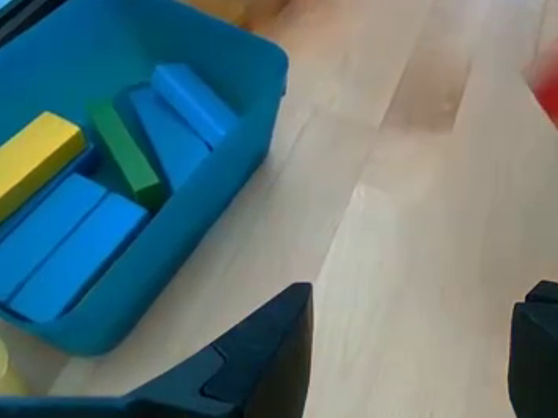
### For pixel column 321, row 282 and pixel column 269, row 329, which is farther from the camera?
pixel column 321, row 282

### For pixel column 258, row 186 and pixel column 374, row 8, which is farther from the camera?
pixel column 374, row 8

### I want to know how far pixel column 104, row 217 is from the camera.
11 inches

### Please report the distance between the lens and pixel column 43, row 135.
11 inches

### Looking at this photo, what's the depth of pixel column 21, row 349?
10 inches

